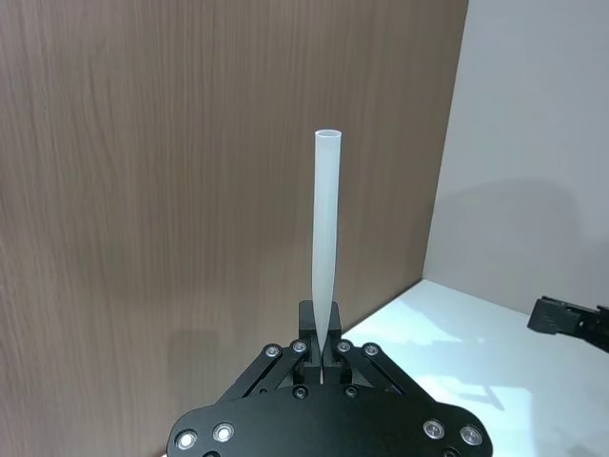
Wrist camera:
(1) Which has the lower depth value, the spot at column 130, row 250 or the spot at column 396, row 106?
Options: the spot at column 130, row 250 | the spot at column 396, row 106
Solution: the spot at column 130, row 250
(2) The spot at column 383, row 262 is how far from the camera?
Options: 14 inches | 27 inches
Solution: 27 inches
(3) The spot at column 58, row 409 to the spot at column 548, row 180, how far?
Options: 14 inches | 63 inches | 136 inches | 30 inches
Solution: 30 inches
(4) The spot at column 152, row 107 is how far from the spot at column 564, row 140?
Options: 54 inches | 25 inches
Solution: 25 inches
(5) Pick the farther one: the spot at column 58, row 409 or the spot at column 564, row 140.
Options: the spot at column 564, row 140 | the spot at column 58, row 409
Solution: the spot at column 564, row 140
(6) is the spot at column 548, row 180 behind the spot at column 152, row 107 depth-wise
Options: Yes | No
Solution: Yes
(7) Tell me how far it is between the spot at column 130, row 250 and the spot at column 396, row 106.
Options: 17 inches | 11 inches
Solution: 17 inches
